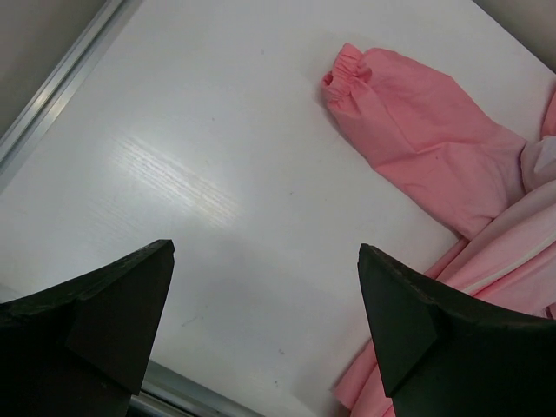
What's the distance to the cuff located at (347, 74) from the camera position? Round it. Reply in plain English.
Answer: The image puts the cuff located at (347, 74) at a depth of 43 cm.
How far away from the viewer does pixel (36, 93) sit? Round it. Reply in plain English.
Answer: Pixel (36, 93) lies at roughly 41 cm from the camera.
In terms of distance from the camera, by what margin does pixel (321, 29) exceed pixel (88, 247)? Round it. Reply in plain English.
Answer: In this image, pixel (321, 29) is behind pixel (88, 247) by roughly 7 cm.
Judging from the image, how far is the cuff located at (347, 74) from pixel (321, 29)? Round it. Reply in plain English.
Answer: The 3D distance between the cuff located at (347, 74) and pixel (321, 29) comes to 10 cm.
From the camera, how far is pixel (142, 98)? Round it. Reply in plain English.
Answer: The depth of pixel (142, 98) is 43 cm.
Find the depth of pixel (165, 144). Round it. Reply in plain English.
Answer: The depth of pixel (165, 144) is 43 cm.
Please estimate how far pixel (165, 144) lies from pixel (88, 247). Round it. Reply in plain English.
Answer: The estimated distance from pixel (88, 247) to pixel (165, 144) is 16 cm.
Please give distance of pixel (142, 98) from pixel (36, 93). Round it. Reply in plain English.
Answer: The Euclidean distance from pixel (142, 98) to pixel (36, 93) measures 12 cm.
